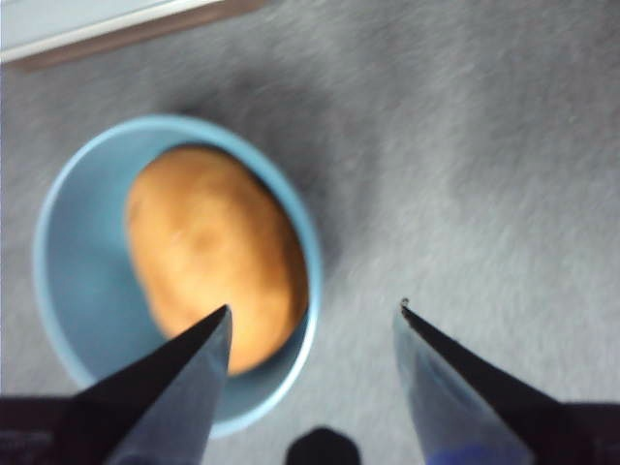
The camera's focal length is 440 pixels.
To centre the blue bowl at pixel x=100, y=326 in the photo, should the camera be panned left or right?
left
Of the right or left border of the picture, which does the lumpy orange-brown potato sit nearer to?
left
